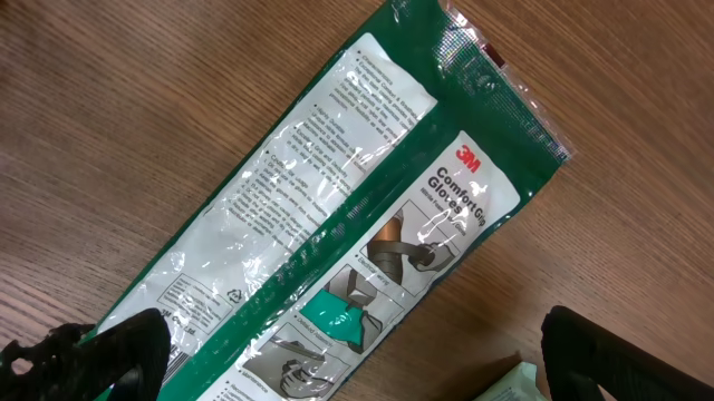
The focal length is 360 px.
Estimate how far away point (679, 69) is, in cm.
22.3
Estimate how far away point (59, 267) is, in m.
0.193
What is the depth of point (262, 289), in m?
0.197
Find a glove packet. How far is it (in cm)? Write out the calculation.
Position in the image: (335, 212)
Endpoints: (251, 151), (414, 308)
Size in pixels = sqrt((414 - 251)^2 + (308 - 151)^2) = 226 px
Physical size: about 12.9 cm
Depth = focal length * physical size / size in pixels = 360 * 12.9 / 226 = 20.5 cm
